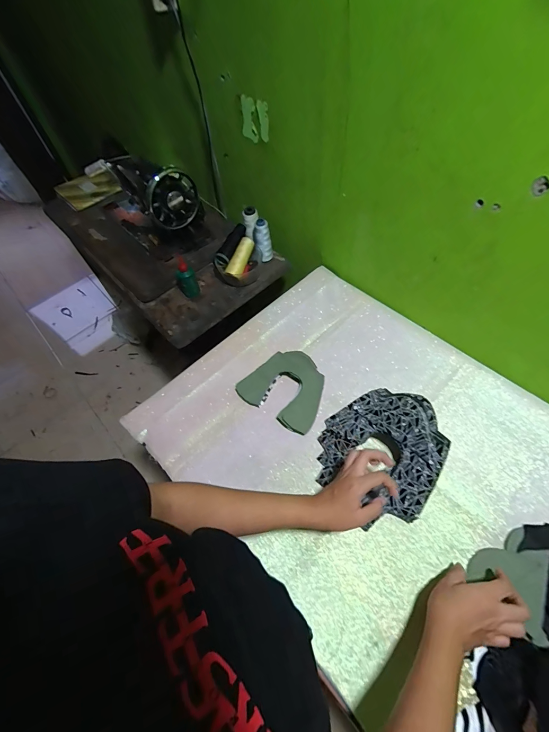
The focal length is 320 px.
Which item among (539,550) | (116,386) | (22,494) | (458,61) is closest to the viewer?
(22,494)

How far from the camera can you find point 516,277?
513 millimetres

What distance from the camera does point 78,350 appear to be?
1.886m

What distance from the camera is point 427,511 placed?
1.740 feet

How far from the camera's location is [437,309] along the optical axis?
0.670m

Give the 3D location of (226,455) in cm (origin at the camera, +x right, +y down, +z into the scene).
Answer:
(-9.1, 17.0, 60.7)

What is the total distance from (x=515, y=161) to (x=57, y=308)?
6.883 feet

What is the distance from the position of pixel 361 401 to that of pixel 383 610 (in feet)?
1.019

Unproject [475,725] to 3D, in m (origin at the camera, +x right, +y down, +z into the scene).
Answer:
(0.247, 0.442, 0.394)

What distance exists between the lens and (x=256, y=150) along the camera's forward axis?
853 millimetres

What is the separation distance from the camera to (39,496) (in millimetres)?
240

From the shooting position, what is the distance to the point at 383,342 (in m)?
0.716

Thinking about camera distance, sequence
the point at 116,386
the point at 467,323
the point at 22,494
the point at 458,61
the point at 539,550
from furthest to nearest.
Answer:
the point at 116,386 → the point at 467,323 → the point at 539,550 → the point at 458,61 → the point at 22,494

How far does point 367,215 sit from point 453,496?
21.91 inches

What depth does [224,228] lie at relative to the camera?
101.1 cm

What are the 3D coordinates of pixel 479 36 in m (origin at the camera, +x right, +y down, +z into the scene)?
(0.241, -0.388, 0.377)

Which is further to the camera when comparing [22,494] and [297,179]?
[297,179]

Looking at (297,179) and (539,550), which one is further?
(297,179)

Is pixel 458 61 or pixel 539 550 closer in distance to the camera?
pixel 458 61

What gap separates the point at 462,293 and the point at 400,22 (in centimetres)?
40.7

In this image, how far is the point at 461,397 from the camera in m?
0.631

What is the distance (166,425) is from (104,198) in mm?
842

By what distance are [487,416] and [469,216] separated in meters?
0.358
